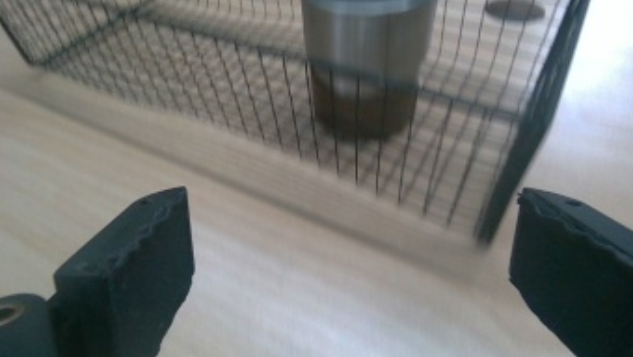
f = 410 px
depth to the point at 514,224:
20.3 cm
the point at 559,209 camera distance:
8.0 cm
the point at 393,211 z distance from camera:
21.4 cm
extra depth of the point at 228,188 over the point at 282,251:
3.2 cm
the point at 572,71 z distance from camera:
28.5 cm
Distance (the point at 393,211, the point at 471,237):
4.1 cm
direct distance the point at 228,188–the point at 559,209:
18.3 cm
